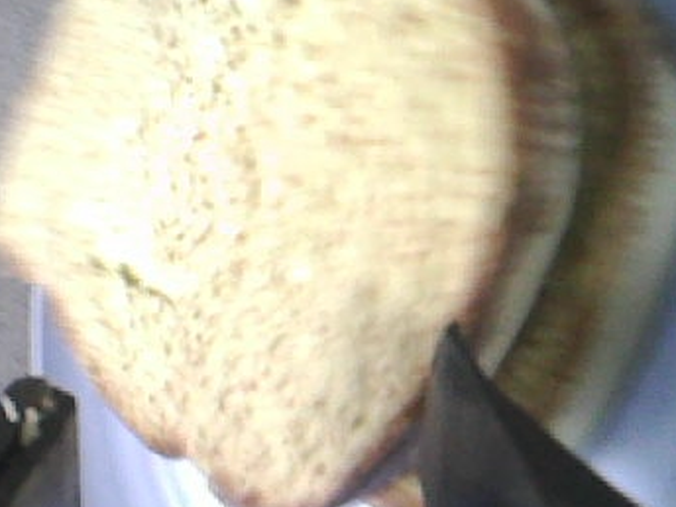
Question: What is the true 3D distance from the spot at pixel x=458, y=394 to the spot at pixel x=494, y=337?
(A) 0.137 m
(B) 0.070 m
(C) 0.018 m
(D) 0.035 m
Answer: D

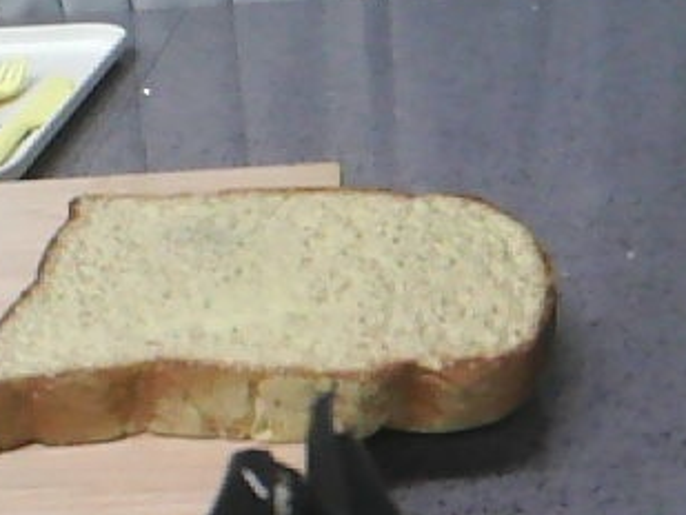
Question: What is the true 3D distance from the spot at pixel x=63, y=203 to the spot at pixel x=376, y=227?
(A) 0.256 m
(B) 0.136 m
Answer: B

